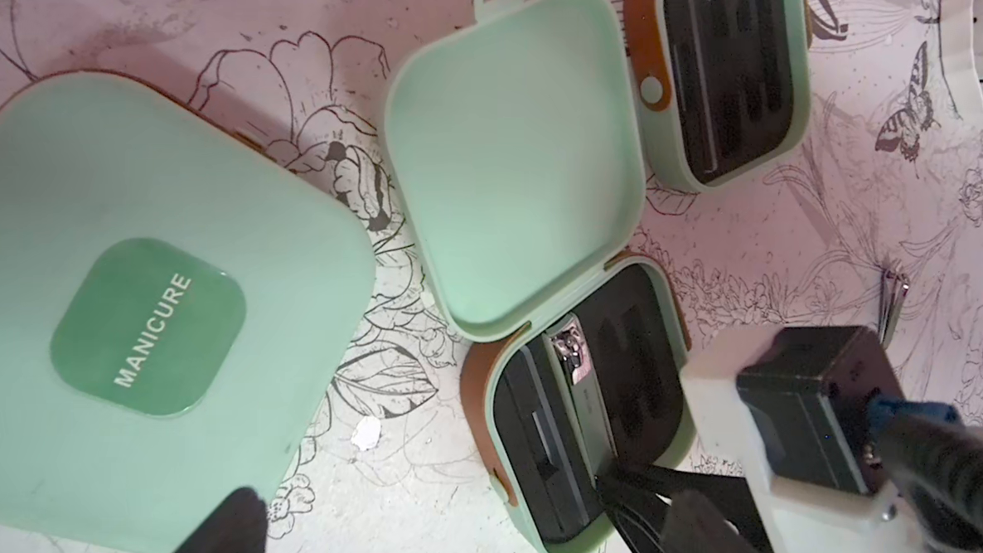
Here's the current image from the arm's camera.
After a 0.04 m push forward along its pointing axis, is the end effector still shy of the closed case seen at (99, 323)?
yes

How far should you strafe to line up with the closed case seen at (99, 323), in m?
left 0.09

